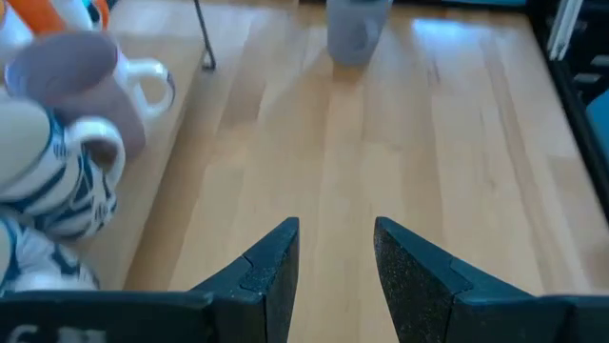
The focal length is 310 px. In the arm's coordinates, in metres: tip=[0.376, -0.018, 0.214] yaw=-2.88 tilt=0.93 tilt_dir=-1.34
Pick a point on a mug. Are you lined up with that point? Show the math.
Mug: at (72, 71)
Going straight down, the gripper lands at: (311, 320)
Offset right in the image ≈ -0.225 m
Offset up in the image ≈ 0.190 m
Image right, in the arm's axes = (cos(yaw), sin(yaw)) = (cos(-2.88), sin(-2.88)) = (-0.966, -0.259)
Image up, in the arm's axes = (-sin(yaw), cos(yaw)) = (0.259, -0.966)
Move = offset right × image right + offset up × image up = -0.225 × (-0.966, -0.259) + 0.190 × (0.259, -0.966) = (0.267, -0.125) m
New position = tip + move = (0.376, -0.018) + (0.267, -0.125) = (0.643, -0.143) m
Length of the move = √(0.267² + (-0.125)²) = 0.295 m
Lined up (within 0.02 m)? 0.295 ≥ 0.02, so no
